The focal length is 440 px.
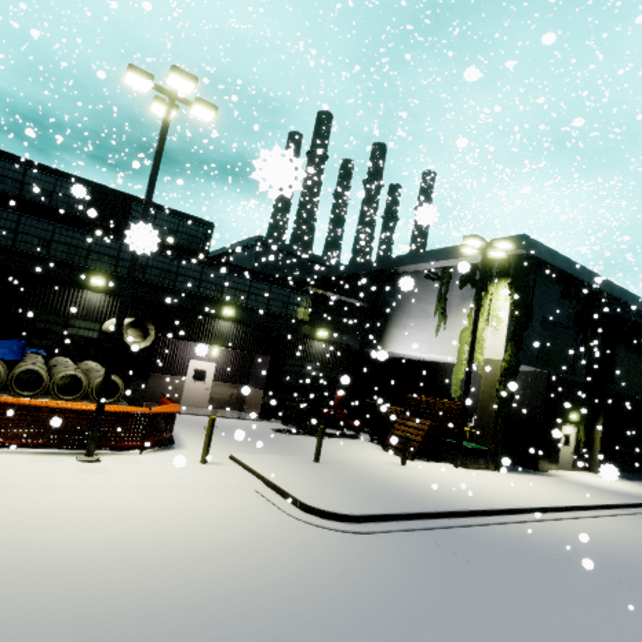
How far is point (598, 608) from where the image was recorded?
7.88 metres

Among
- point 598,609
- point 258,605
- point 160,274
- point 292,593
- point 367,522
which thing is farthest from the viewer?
point 160,274

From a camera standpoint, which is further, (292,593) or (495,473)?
(495,473)

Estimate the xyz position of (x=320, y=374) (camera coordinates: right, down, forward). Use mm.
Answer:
(-30, 3027, 25001)

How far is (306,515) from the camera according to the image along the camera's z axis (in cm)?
985

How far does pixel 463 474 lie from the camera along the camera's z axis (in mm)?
17326

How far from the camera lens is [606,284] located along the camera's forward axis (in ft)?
79.0

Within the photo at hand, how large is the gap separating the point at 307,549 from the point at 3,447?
7.66 m

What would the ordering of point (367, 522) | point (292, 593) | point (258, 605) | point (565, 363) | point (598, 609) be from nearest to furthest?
point (258, 605)
point (292, 593)
point (598, 609)
point (367, 522)
point (565, 363)

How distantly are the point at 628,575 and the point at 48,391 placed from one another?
16847mm

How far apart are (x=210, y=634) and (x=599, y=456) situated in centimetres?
935

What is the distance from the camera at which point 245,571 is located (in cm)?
696

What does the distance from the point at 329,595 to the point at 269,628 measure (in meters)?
1.37

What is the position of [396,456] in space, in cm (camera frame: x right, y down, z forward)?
(336, 608, 1971)

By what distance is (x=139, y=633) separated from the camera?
16.6ft

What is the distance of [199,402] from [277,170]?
24.0 metres

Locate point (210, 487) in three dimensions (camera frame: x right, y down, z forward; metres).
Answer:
(-2.70, 4.05, 10.77)

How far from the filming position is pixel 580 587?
8.67m

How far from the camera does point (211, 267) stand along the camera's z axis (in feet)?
73.5

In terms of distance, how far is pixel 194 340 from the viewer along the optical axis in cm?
2139

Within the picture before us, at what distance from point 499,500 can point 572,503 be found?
3.51 metres

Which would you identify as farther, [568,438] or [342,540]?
[568,438]
